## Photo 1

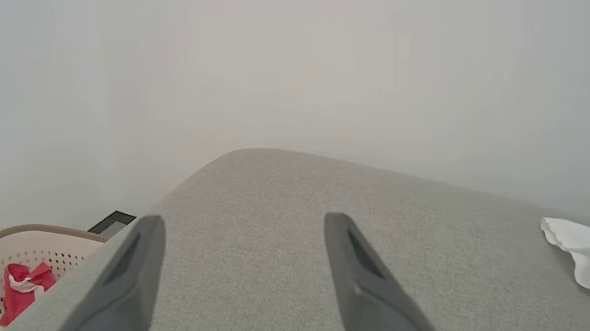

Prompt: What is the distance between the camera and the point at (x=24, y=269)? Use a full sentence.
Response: The camera's distance to the point at (x=24, y=269) comes out to 62.6 centimeters.

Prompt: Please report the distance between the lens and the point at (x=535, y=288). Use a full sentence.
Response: The camera sees the point at (x=535, y=288) at a depth of 32.1 centimeters.

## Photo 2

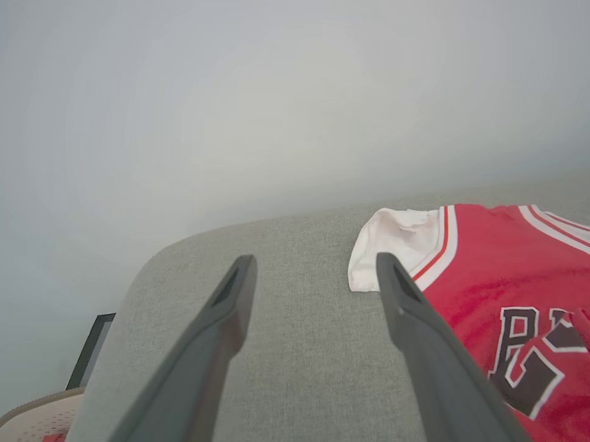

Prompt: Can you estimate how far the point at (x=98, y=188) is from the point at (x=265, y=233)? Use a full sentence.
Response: Between the point at (x=265, y=233) and the point at (x=98, y=188), the distance is 29.5 centimeters.

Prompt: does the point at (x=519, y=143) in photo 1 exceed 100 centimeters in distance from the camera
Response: no

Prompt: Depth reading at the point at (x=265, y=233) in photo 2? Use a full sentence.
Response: The point at (x=265, y=233) in photo 2 appears at a camera distance of 39.7 centimeters.

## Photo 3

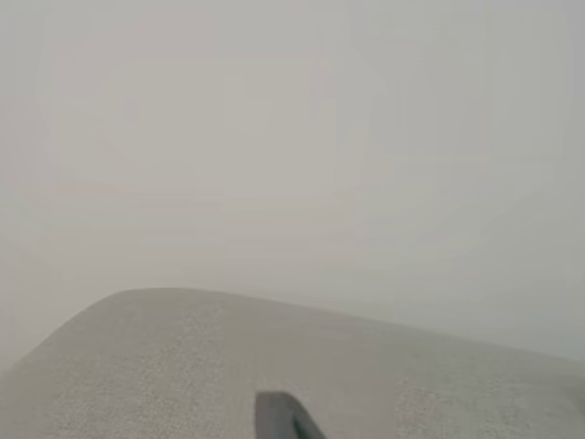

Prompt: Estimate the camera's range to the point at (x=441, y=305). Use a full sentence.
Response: The range from the camera to the point at (x=441, y=305) is 65.8 centimeters.

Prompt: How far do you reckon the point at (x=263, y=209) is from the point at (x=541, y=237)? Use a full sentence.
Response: The point at (x=263, y=209) and the point at (x=541, y=237) are 24.1 centimeters apart.

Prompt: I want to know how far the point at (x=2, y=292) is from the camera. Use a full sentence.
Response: As far as I can tell, the point at (x=2, y=292) is 74.8 centimeters from the camera.

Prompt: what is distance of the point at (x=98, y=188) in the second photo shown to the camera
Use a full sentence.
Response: As far as I can tell, the point at (x=98, y=188) in the second photo shown is 49.3 centimeters from the camera.

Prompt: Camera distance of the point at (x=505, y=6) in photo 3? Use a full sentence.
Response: The depth of the point at (x=505, y=6) in photo 3 is 57.0 centimeters.

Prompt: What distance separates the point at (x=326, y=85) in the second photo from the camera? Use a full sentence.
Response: The point at (x=326, y=85) in the second photo lies at roughly 36.8 centimeters from the camera.

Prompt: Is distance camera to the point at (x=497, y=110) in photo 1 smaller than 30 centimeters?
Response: no

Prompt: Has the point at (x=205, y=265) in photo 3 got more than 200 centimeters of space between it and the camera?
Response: no

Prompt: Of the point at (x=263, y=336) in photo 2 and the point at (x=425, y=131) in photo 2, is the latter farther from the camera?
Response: yes

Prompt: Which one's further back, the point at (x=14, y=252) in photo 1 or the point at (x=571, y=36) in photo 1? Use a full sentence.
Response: Comparing how far the point at (x=14, y=252) in photo 1 and the point at (x=571, y=36) in photo 1 are from the camera, the farther is the point at (x=14, y=252) in photo 1.

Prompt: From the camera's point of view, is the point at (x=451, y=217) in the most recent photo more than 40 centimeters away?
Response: yes

